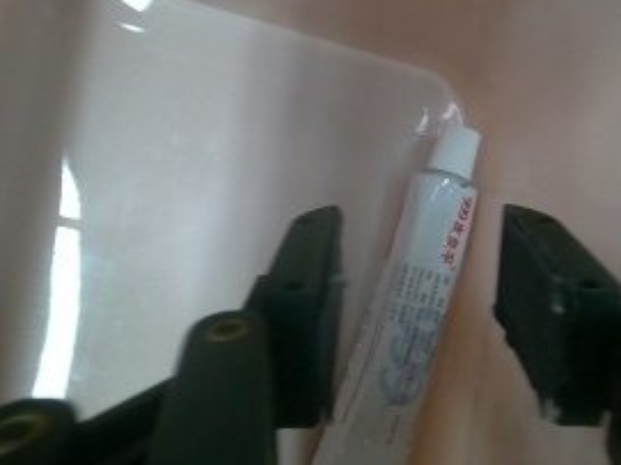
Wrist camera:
how about the point at <209, 170>, is it farther than 10 centimetres from the camera Answer: yes
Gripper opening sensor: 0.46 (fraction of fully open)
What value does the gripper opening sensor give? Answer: The gripper opening sensor reads 0.46 of fully open.
How far is it from the white tube at <434, 230> over to point <182, 104> (cm)? No need to be exact. Number only. Answer: 9
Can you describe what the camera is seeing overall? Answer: A white tube with red and grey printing and a white cap lies along the side of a smooth, shiny, pale container or tray. Dark gripper fingers reach in from the bottom and right, on either side of the tube. The picture is a little blurry, with bright reflections on the left.
Can you estimate how far point <186, 131> is from point <8, 324> (cm)? No need to be exact. Number only. Answer: 7
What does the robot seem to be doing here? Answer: Picking up or placing a tube
